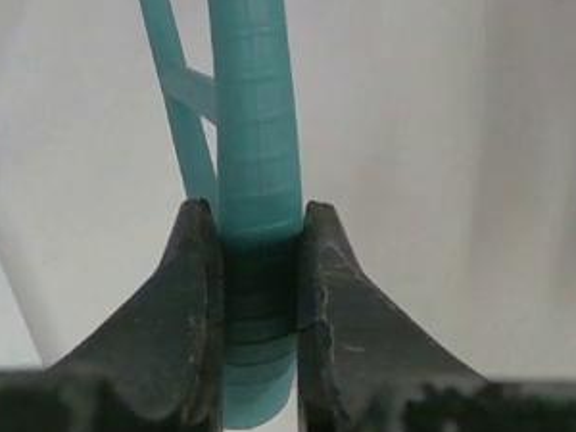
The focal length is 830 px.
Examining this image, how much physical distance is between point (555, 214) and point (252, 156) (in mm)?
447

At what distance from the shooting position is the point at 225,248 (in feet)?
0.413

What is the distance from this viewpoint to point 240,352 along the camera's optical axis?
128 mm

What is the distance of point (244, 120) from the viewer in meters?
0.117

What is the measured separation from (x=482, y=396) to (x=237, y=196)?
8.9cm

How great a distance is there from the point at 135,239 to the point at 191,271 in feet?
1.294

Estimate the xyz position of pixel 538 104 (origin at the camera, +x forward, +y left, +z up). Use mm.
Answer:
(563, -172, 77)

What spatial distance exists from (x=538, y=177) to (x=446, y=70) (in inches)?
3.79

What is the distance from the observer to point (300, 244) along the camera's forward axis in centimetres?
12.6

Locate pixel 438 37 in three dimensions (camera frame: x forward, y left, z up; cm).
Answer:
(57.6, -10.7, 12.7)

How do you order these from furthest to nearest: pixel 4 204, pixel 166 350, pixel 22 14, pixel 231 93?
pixel 22 14 > pixel 4 204 > pixel 231 93 > pixel 166 350

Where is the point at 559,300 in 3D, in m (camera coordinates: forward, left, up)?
(0.509, -0.164, -0.050)

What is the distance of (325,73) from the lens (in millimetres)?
555

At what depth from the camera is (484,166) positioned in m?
0.540

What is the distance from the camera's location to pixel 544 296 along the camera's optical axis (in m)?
0.508

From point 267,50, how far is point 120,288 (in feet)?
1.275

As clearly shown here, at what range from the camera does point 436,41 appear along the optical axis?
57.5cm

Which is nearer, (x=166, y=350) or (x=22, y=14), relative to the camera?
(x=166, y=350)

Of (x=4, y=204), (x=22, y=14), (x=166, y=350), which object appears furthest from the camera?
(x=22, y=14)

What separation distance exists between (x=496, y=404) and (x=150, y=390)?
0.143ft

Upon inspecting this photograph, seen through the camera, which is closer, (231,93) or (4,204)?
(231,93)

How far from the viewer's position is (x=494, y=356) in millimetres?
491
